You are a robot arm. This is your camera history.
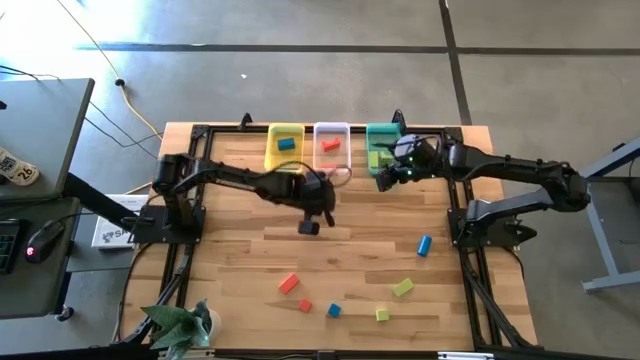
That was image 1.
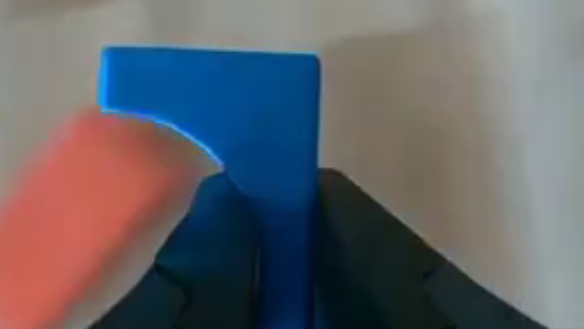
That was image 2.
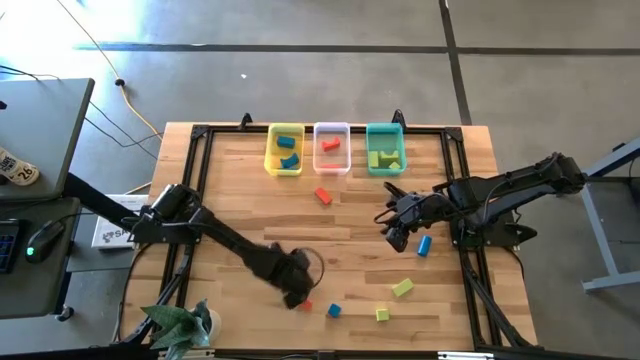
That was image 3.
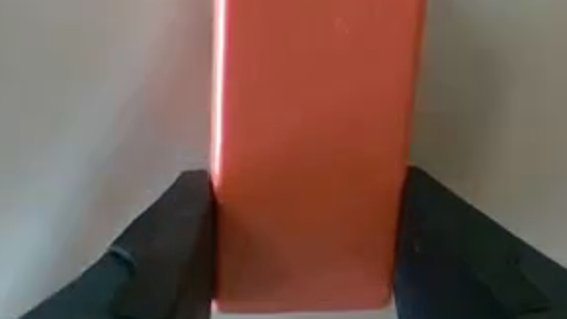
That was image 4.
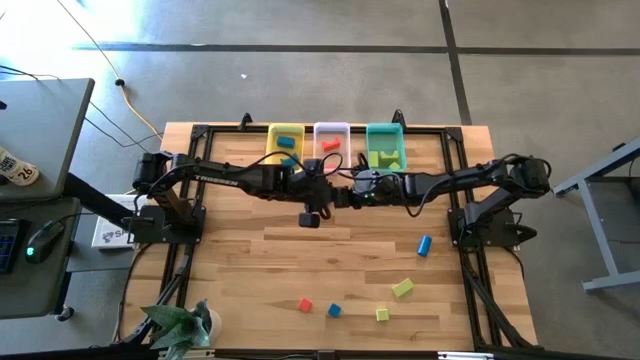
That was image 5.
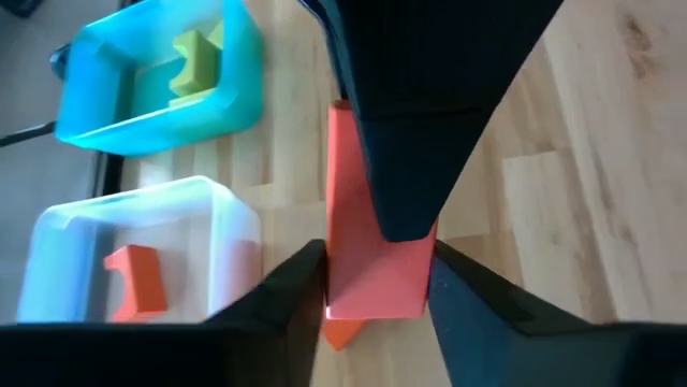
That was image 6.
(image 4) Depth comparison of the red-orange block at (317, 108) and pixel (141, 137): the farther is pixel (141, 137).
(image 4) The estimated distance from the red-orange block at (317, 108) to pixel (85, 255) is 55 mm.
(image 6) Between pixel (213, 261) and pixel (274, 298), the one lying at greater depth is pixel (213, 261).
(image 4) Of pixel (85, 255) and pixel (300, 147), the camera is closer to pixel (300, 147).
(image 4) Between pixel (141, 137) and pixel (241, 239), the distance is 29 mm.
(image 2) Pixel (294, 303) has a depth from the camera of 96 mm.
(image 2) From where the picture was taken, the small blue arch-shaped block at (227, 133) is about 96 mm away.
